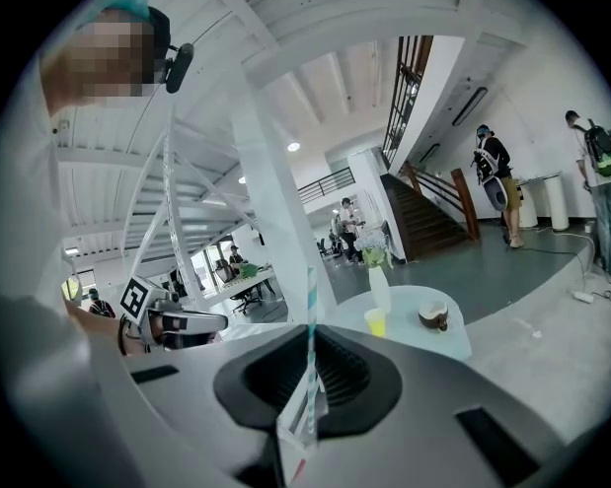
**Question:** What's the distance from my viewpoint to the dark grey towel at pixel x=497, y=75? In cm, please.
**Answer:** Not in view

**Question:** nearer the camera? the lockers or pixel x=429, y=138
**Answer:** Not visible

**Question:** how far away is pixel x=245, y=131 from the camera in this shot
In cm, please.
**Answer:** Roughly 79 cm

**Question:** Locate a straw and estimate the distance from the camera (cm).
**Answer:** x=312, y=319, 10 cm

